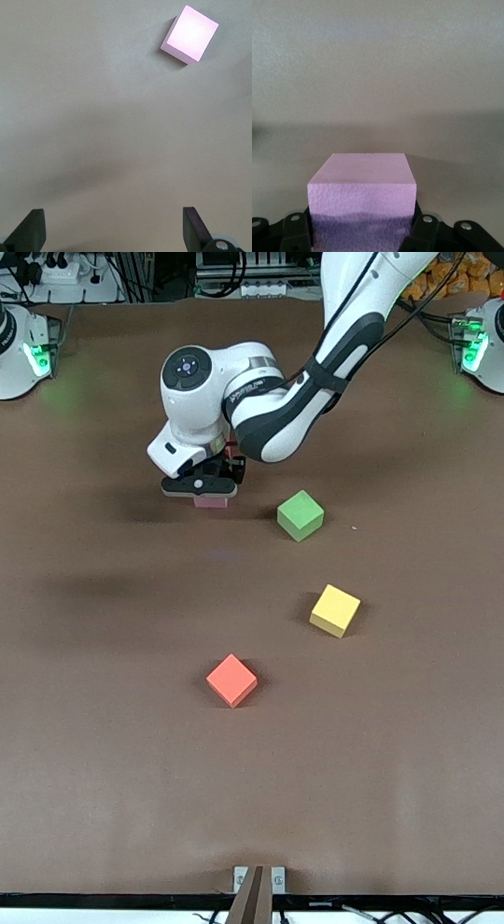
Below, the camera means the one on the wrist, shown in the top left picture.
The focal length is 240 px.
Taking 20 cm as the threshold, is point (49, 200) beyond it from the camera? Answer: yes
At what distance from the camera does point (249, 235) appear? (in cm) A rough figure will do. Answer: about 49 cm
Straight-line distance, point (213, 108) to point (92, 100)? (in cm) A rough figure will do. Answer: about 22 cm
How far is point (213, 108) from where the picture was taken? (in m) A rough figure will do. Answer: about 0.43 m
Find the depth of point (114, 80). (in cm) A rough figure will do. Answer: about 42 cm
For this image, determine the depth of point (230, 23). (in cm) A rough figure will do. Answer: about 41 cm
